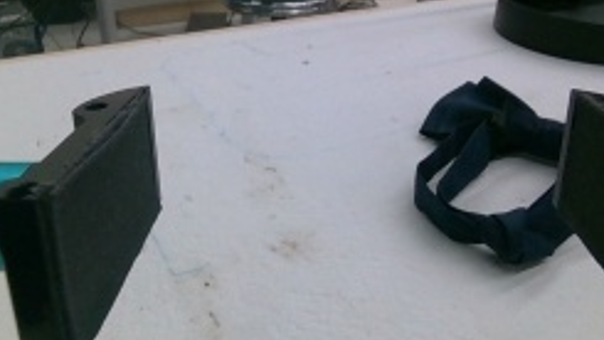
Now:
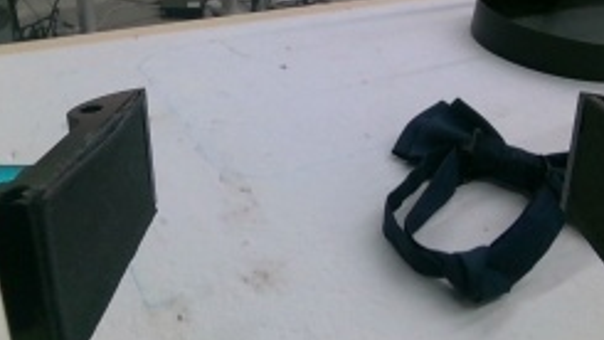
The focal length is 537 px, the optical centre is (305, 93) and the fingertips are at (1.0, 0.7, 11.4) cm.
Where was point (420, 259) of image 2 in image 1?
[456, 224]
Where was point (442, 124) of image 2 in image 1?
[470, 102]
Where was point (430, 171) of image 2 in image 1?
[460, 141]
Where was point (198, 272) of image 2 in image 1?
[225, 243]
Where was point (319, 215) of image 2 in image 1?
[347, 190]
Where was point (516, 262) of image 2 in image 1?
[557, 224]
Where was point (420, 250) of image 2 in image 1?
[456, 213]
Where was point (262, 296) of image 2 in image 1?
[291, 264]
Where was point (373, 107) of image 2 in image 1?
[398, 94]
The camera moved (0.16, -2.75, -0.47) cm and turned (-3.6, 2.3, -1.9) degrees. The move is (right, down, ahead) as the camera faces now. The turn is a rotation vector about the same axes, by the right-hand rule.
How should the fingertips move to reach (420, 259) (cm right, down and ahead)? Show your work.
Same point in image 1: (456, 224)
Lens distortion: small
Without the rotation = (456, 224) rotated by (3.6, -2.3, 1.9) degrees = (427, 192)
Disparity in y = 192 - 259 = -67 px
Pixels from centre = 192 - 93 = 99 px
Depth = (focal length · move down - pixels from centre · move ahead) / disparity = (537 · (-2.75) - 99 · (-0.47)) / (-67) = (-1476.75 - (-46.53)) / (-67) = -1430.22 / (-67) = 21.3 cm
Right of the camera = (x - centre x) · depth / focal length = (420 - 305) · 21.3 / 537 = 4.6 cm
Down from the camera = (y - centre y) · depth / focal length = (259 - 93) · 21.3 / 537 = 6.6 cm
Offset = (right, down, depth) - fingertips = (4.6, 6.6, 21.3) - (1.0, 0.7, 11.4) = (3.6, 5.9, 9.9) cm
Between the fingers? no
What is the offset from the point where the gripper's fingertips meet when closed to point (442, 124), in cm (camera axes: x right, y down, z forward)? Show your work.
Same point in image 1: (470, 102)
Lens distortion: small
Without the rotation = (470, 102) rotated by (3.6, -2.3, 1.9) degrees = (447, 73)
Disparity in y = 73 - 124 = -51 px
Pixels from centre = 73 - 93 = -20 px
Depth = (focal length · move down - pixels from centre · move ahead) / disparity = (537 · (-2.75) - (-20) · (-0.47)) / (-51) = (-1476.75 - 9.4) / (-51) = -1486.15 / (-51) = 29.1 cm
Right of the camera = (x - centre x) · depth / focal length = (442 - 305) · 29.1 / 537 = 7.4 cm
Down from the camera = (y - centre y) · depth / focal length = (124 - 93) · 29.1 / 537 = 1.7 cm
Offset = (right, down, depth) - fingertips = (7.4, 1.7, 29.1) - (1.0, 0.7, 11.4) = (6.4, 1.0, 17.7) cm
Between the fingers? no
